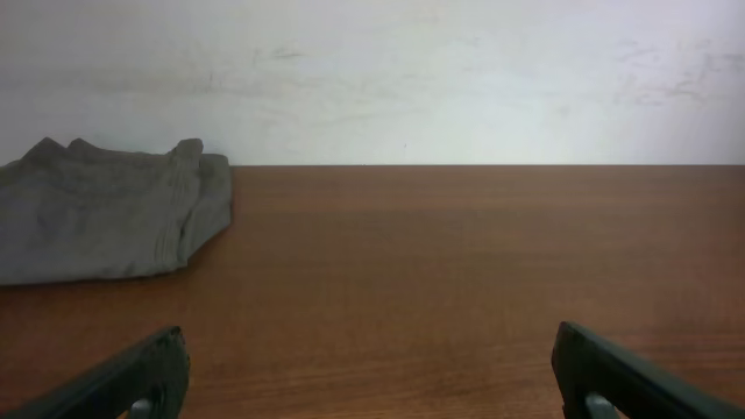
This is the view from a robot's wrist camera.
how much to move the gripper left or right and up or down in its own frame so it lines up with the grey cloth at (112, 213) 29.0 cm left; 11.4 cm down.
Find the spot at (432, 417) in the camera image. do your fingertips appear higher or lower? Higher.
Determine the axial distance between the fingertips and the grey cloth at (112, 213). Approx. 30.1 cm.
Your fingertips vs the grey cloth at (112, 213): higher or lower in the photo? Lower.
